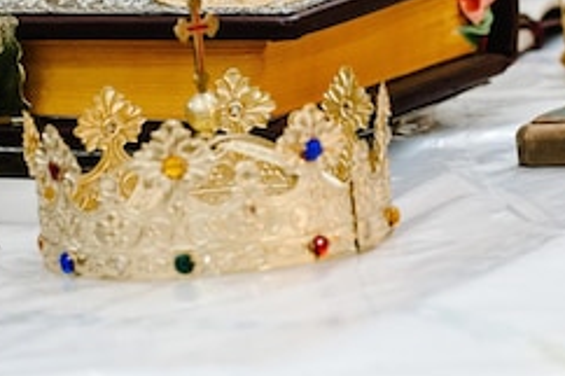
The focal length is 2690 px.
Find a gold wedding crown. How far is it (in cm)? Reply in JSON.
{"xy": [211, 180], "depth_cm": 118.3}
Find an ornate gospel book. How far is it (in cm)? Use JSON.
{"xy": [143, 24], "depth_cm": 129.8}
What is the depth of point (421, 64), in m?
1.428
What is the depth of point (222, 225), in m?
1.183
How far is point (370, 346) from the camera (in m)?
1.073
